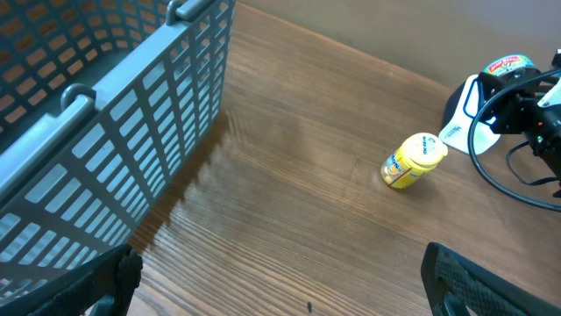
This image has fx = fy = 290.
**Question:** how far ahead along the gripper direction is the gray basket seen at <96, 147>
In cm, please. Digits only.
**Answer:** 12.0

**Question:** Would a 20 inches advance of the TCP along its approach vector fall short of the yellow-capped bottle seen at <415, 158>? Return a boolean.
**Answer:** False

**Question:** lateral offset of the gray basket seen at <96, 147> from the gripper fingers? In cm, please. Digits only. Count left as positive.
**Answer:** +13.6

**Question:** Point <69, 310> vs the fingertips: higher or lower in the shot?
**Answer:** Lower

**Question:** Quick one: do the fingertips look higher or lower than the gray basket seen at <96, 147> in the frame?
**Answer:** Lower

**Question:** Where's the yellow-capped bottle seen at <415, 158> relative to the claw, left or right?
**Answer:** right

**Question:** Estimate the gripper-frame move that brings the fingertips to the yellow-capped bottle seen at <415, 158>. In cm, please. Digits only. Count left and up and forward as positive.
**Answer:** -19.3, -10.6, +29.4

